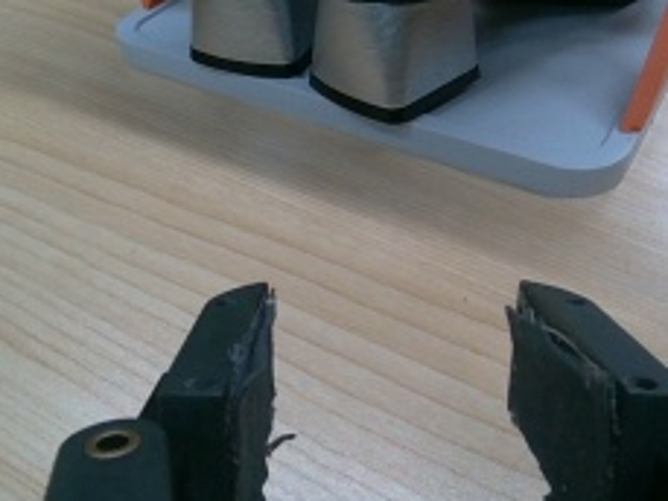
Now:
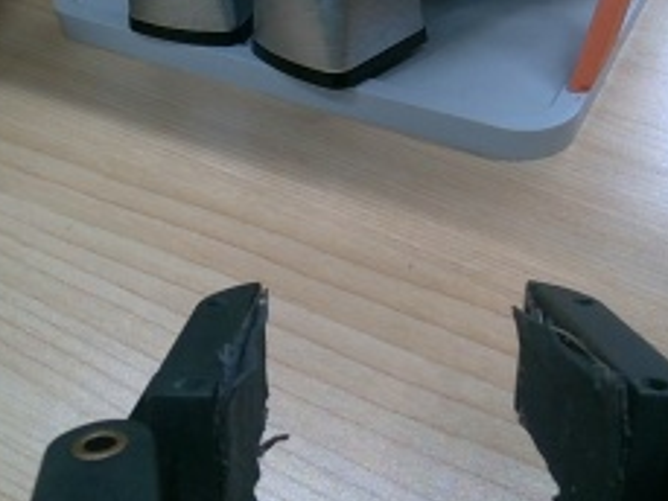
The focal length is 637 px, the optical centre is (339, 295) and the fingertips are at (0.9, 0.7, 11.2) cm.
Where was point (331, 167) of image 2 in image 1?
[386, 199]
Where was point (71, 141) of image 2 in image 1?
[135, 167]
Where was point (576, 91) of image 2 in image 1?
[627, 132]
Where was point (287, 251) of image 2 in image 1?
[344, 281]
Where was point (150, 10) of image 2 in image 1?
[212, 43]
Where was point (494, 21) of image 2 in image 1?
[544, 59]
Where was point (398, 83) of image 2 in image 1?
[451, 118]
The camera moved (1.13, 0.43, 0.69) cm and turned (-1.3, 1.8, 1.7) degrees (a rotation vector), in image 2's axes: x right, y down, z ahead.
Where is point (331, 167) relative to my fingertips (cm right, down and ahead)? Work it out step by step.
In image 1: (386, 199)
Lens distortion: small
Corrected for the turn = (386, 199) rotated by (1.3, -1.8, -1.7) degrees = (363, 183)
Parallax in x = 363 - 331 = 32 px
Pixels from centre = 363 - 339 = 24 px
Depth = (focal length * move right - pixels from centre * move ahead) / parallax = (637 * 1.13 - 24 * 0.69) / 32 = (719.81 - 16.56) / 32 = 703.25 / 32 = 22.0 cm
Right of the camera = (x - centre x) * depth / focal length = (331 - 339) * 22.0 / 637 = -0.3 cm
Down from the camera = (y - centre y) * depth / focal length = (167 - 295) * 22.0 / 637 = -4.4 cm
From the fingertips = (right, down, depth) - fingertips = (-0.3, -4.4, 22.0) - (0.9, 0.7, 11.2) = (-1.2, -5.1, 10.8) cm
Would closing now pinch that exact spot? no
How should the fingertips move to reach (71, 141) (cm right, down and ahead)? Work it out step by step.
In image 1: (135, 167)
Lens distortion: small
Corrected for the turn = (135, 167) rotated by (1.3, -1.8, -1.7) degrees = (108, 157)
Parallax in x = 108 - 71 = 37 px
Pixels from centre = 108 - 339 = -231 px
Depth = (focal length * move right - pixels from centre * move ahead) / parallax = (637 * 1.13 - (-231) * 0.69) / 37 = (719.81 - (-159.39)) / 37 = 879.2 / 37 = 23.8 cm
Right of the camera = (x - centre x) * depth / focal length = (71 - 339) * 23.8 / 637 = -10.0 cm
Down from the camera = (y - centre y) * depth / focal length = (141 - 295) * 23.8 / 637 = -5.8 cm
From the fingertips = (right, down, depth) - fingertips = (-10.0, -5.8, 23.8) - (0.9, 0.7, 11.2) = (-10.9, -6.5, 12.6) cm
Would closing now pinch that exact spot? no
